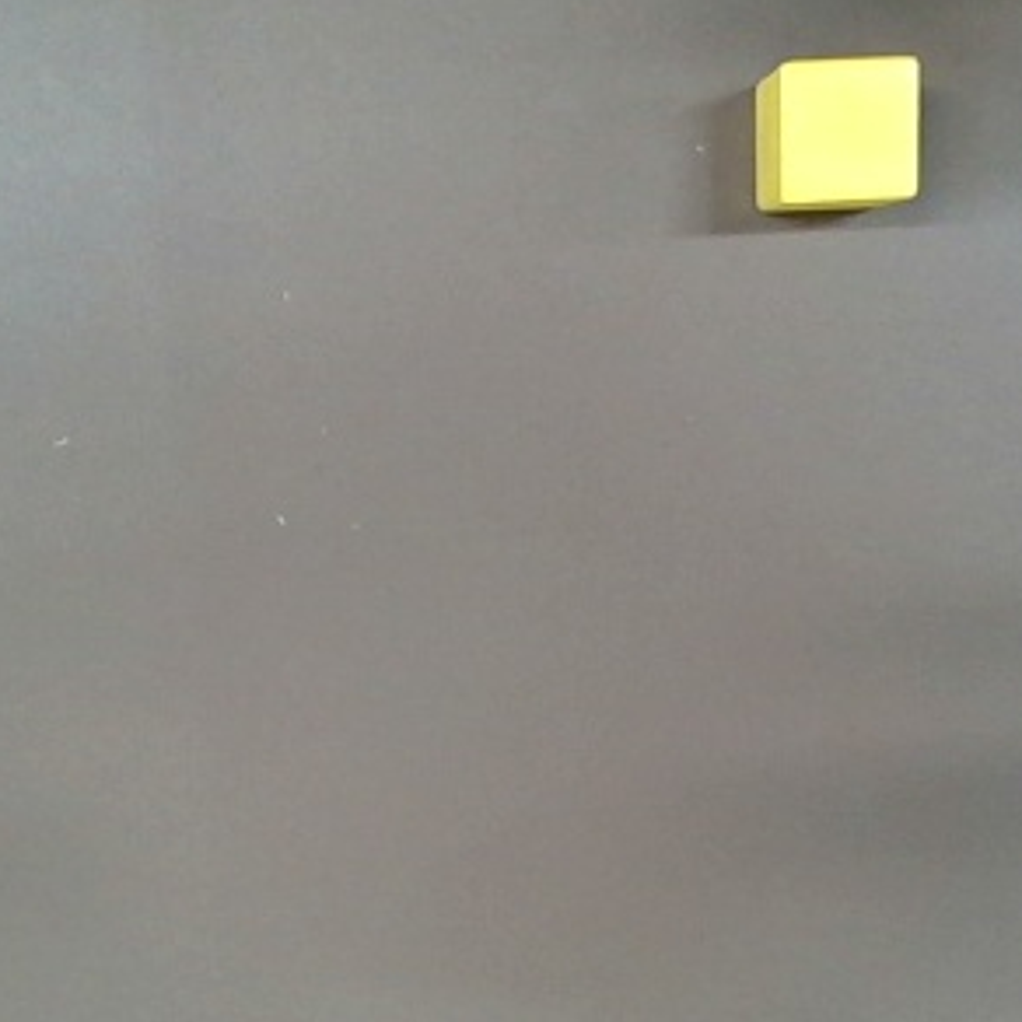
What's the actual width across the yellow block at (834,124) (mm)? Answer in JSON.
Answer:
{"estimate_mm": 57}
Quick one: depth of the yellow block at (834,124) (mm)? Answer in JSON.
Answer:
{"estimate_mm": 484}
